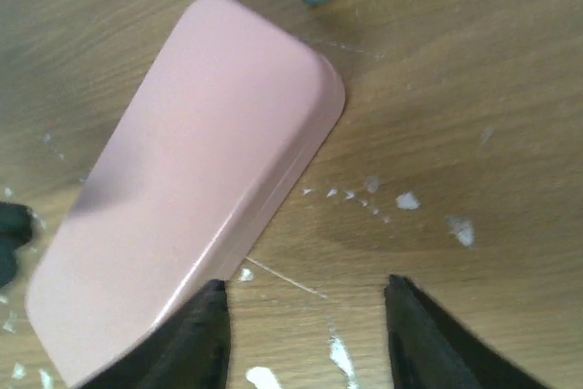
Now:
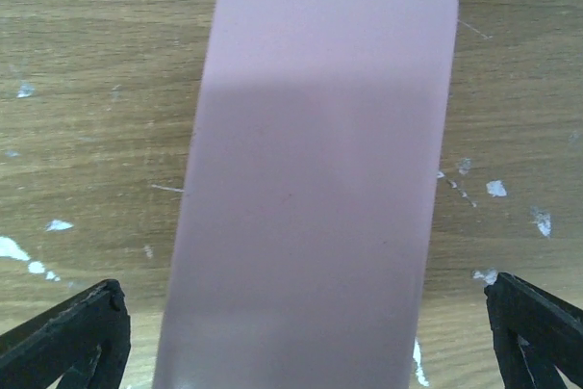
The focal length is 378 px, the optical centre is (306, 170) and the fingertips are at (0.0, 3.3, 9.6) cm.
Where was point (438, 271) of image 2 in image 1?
[358, 287]
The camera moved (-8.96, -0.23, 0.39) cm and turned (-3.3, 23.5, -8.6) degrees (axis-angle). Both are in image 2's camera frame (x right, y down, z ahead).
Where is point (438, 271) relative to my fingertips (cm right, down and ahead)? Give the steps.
Match in image 1: (358, 287)
Lens distortion: small
With the camera's turn undone = (358, 287) rotated by (3.3, -23.5, 8.6) degrees = (184, 262)
Shift in x = 184 - 438 = -254 px
Pixels from centre = 184 - 306 = -122 px
Depth = (focal length * move right - pixels from centre * move ahead) / shift = (378 * (-8.96) - (-122) * 0.39) / (-254) = (-3386.88 - (-47.58)) / (-254) = -3339.3 / (-254) = 13.1 cm
Right of the camera = (x - centre x) * depth / focal length = (438 - 306) * 13.1 / 378 = 4.6 cm
Down from the camera = (y - centre y) * depth / focal length = (271 - 170) * 13.1 / 378 = 3.5 cm
Offset = (right, down, depth) - fingertips = (4.6, 3.5, 13.1) - (0.0, 3.3, 9.6) = (4.6, 0.2, 3.5) cm
Between the fingers? no
